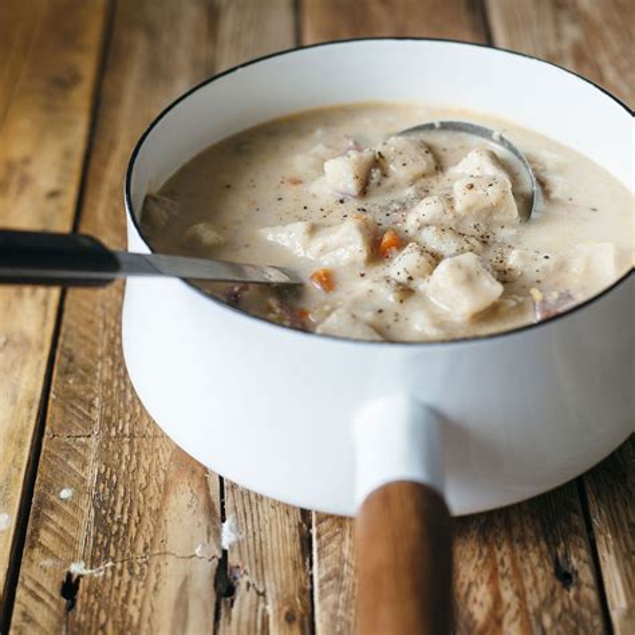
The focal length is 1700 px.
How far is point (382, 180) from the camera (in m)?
0.67
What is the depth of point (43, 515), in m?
0.60
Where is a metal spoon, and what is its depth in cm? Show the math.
Location: (495, 141)
Endpoints: (422, 123), (541, 192)
Apparent size = sqrt((541 - 422)^2 + (192 - 123)^2) = 138 px
Real size ≈ 5.7 cm
Distance from the camera = focal length * real size / apparent size = 1700 * 5.7 / 138 = 70.2 cm
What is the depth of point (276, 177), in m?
0.69
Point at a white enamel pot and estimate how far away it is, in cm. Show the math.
Location: (381, 389)
Endpoints: (127, 212), (630, 405)
Apparent size = sqrt((630 - 127)^2 + (405 - 212)^2) = 539 px
Real size ≈ 17.7 cm
Distance from the camera = focal length * real size / apparent size = 1700 * 17.7 / 539 = 55.8 cm
